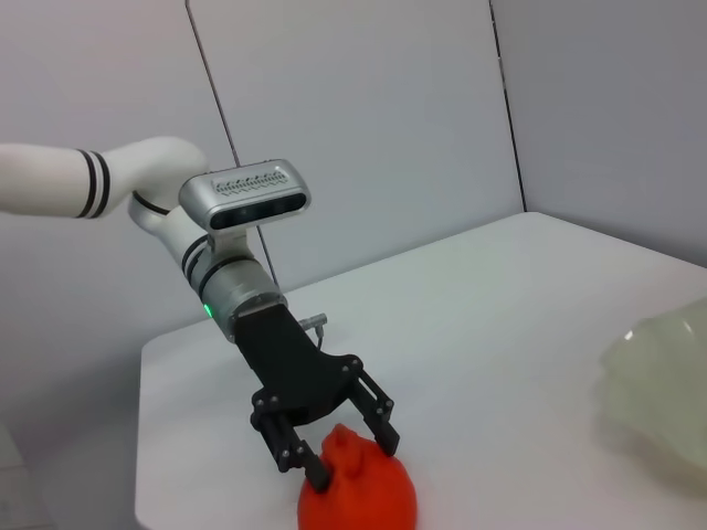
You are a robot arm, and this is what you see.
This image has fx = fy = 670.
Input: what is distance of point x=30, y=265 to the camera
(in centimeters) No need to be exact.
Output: About 85 cm.
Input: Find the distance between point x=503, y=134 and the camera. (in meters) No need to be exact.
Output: Roughly 1.00 m.
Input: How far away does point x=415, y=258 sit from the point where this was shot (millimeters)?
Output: That's 950 mm.
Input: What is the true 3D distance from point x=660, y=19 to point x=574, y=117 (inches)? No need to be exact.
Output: My estimate is 8 in.
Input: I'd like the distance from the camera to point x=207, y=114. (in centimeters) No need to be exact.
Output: Its depth is about 86 cm.
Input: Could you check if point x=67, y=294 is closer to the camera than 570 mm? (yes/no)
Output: no
